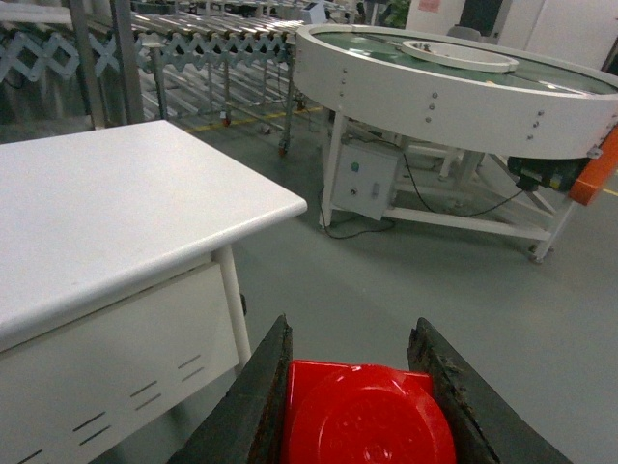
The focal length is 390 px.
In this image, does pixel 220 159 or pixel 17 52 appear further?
pixel 17 52

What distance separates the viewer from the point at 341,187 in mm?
1819

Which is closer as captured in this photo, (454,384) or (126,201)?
(454,384)

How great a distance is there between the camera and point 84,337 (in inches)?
24.07

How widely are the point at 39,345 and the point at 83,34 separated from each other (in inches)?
47.12

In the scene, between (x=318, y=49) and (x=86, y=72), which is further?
(x=318, y=49)

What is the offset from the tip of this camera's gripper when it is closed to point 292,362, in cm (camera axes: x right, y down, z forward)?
(-1.4, 0.3, -1.9)

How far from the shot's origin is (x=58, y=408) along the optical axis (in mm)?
612

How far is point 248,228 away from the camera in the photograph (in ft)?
1.926

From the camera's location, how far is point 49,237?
51.3cm

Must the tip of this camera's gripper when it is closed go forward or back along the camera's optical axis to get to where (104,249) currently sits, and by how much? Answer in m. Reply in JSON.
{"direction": "forward", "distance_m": 0.401}

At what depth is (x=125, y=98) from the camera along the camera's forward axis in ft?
3.825

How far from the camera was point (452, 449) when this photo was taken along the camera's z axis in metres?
0.070

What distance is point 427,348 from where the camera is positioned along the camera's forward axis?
84mm

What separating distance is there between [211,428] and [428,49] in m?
2.581

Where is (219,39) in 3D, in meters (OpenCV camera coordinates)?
(-0.483, -1.029, 1.960)

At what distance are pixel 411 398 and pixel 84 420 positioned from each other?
0.759 meters

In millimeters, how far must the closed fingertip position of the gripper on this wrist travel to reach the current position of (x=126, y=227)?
526

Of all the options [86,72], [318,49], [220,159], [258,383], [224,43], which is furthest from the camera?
[224,43]

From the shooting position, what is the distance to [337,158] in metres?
1.753

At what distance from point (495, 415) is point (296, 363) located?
0.126 feet

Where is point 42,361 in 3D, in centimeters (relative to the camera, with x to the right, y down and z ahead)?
(-40.6, 17.9, 57.7)

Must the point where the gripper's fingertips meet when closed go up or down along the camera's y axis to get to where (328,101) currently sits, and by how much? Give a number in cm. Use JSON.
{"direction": "up", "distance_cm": 62.1}

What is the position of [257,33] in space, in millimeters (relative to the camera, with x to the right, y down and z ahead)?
(-318, -1154, 2137)

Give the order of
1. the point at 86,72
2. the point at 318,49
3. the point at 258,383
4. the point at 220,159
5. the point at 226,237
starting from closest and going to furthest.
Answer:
the point at 258,383
the point at 226,237
the point at 220,159
the point at 86,72
the point at 318,49

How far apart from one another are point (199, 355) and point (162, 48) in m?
1.536

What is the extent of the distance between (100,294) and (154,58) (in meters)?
1.611
